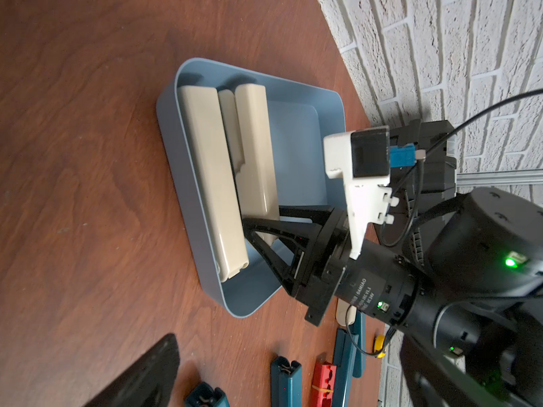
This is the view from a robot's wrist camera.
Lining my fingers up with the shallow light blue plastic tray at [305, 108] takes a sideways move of 1.8 cm to the right.
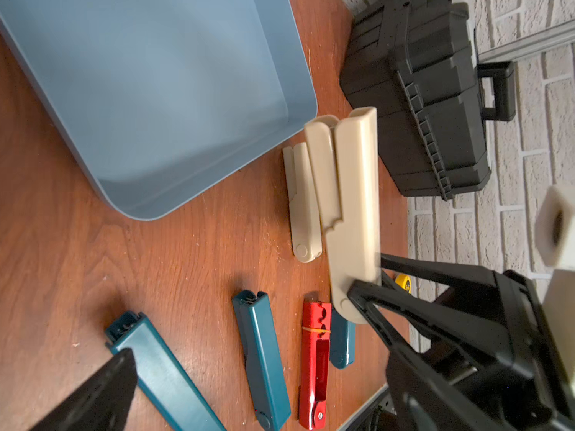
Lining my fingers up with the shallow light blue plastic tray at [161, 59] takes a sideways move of 9.1 cm to the left.
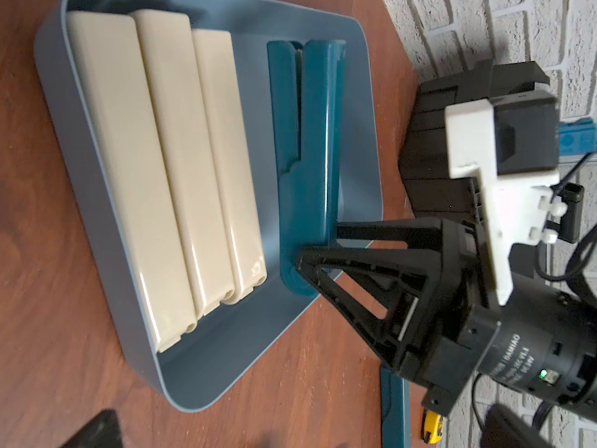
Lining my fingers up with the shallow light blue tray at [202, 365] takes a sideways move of 6.0 cm to the left.
